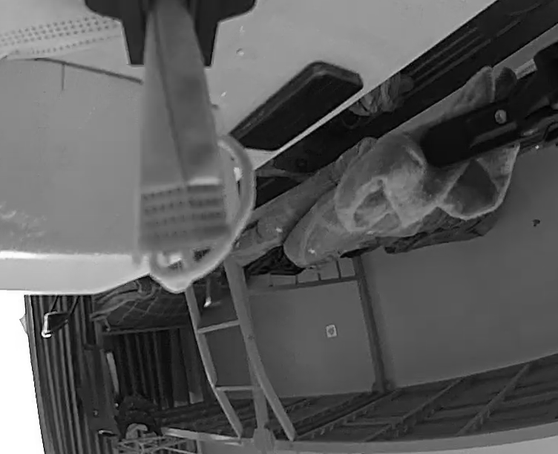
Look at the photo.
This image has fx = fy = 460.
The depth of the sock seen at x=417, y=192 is 0.18 metres.
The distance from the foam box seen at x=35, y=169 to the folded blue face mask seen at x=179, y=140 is 0.24 metres.
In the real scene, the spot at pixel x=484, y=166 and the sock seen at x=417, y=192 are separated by 0.03 metres, point to point.
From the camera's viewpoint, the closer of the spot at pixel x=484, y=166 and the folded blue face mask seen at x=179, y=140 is the folded blue face mask seen at x=179, y=140.
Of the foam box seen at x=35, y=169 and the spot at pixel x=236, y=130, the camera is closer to the foam box seen at x=35, y=169.
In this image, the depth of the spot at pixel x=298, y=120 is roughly 0.51 metres.
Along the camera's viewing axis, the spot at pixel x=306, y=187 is 1.75 metres out.
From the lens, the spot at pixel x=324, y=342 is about 3.06 metres away.
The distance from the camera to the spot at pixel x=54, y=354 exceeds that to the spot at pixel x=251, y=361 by 1.44 metres.
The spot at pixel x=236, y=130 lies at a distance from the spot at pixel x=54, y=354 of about 3.50 metres.
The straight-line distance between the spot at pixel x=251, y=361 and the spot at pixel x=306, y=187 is 0.76 metres.
